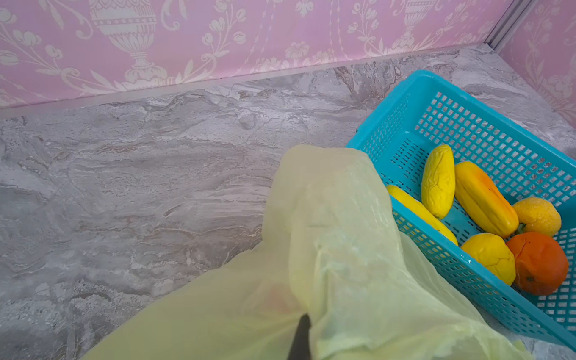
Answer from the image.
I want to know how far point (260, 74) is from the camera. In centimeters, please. Point (260, 74) sits about 56.0 cm away.
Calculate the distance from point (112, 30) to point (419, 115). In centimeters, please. roughly 50.8 cm
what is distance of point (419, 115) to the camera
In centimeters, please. Point (419, 115) sits about 48.9 cm away.
